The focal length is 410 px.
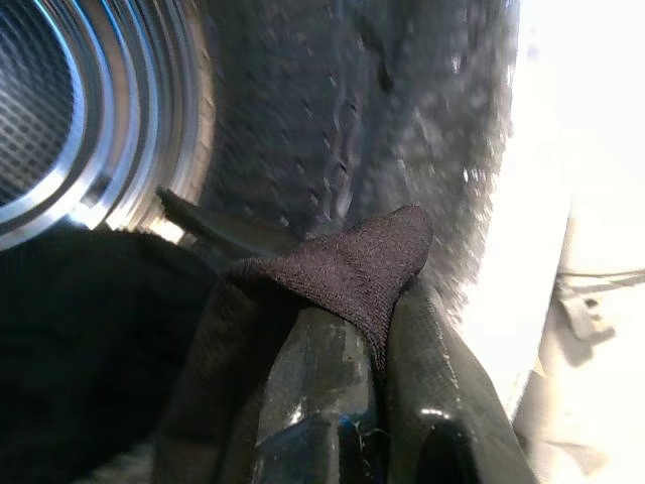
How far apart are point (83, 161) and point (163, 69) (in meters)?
0.171

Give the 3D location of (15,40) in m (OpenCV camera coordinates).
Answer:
(-0.386, -0.251, 0.502)

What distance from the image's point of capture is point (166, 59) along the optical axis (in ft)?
1.839

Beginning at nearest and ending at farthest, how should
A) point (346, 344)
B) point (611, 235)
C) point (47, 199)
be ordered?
point (346, 344)
point (611, 235)
point (47, 199)

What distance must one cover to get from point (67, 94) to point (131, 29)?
0.123 metres

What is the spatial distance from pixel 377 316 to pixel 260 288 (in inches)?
0.93

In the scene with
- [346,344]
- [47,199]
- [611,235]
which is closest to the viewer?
[346,344]

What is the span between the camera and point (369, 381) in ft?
0.203

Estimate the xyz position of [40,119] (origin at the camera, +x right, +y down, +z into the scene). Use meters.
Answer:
(-0.378, -0.164, 0.534)

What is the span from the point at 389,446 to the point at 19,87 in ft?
2.126

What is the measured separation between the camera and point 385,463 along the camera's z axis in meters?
0.061

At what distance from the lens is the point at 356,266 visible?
0.081 metres

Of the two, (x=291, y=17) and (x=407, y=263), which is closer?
(x=407, y=263)

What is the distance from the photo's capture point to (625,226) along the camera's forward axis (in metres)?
0.391

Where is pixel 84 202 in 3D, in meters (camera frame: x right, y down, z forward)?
(-0.332, -0.056, 0.555)

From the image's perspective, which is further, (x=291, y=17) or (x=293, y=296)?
(x=291, y=17)

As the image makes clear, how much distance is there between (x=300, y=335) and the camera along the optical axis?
6.9 cm

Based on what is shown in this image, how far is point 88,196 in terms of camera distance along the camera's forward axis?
0.559 meters

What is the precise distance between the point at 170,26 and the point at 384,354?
606 millimetres

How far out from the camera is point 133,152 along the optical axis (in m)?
0.578

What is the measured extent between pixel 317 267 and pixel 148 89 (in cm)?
59.3

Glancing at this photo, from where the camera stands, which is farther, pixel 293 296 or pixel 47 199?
pixel 47 199

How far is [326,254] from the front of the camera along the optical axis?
0.278ft
